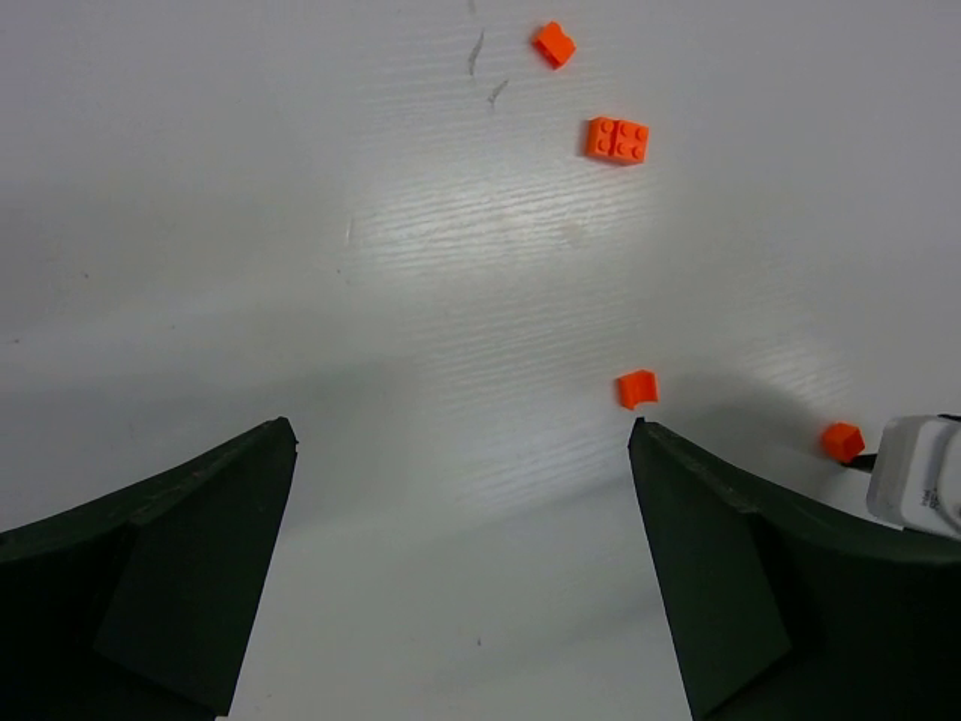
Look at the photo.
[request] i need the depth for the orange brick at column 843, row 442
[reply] Looks like 34.6 cm.
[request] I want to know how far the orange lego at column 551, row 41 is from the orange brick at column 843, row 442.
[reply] ~27.8 cm
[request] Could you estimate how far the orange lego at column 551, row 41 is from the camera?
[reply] The camera is 24.7 cm from the orange lego at column 551, row 41.
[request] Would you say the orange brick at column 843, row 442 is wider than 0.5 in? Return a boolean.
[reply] True
